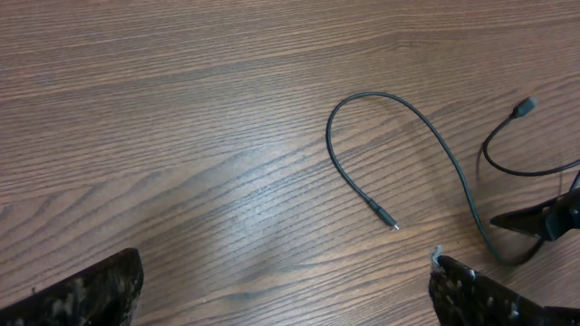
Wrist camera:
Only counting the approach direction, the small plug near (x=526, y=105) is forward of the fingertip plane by 30.7 cm.
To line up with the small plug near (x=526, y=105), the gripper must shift right.
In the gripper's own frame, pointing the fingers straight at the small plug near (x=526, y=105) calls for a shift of 30.9 cm right and 2.7 cm down.
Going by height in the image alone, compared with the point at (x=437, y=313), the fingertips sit higher.
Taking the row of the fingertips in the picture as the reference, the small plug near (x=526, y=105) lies above it.
